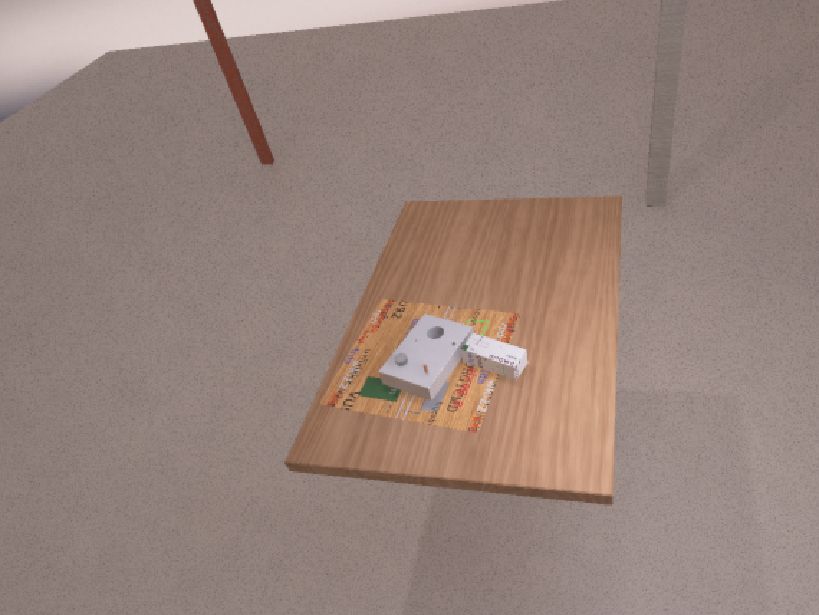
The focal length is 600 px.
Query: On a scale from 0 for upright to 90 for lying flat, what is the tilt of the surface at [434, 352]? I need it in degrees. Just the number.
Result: 90
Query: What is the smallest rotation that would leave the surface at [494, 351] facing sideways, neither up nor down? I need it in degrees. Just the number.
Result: 89
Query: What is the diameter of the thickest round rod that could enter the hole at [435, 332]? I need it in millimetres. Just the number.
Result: 33
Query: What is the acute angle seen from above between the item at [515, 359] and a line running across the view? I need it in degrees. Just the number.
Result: 36
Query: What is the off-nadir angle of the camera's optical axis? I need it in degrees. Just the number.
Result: 50
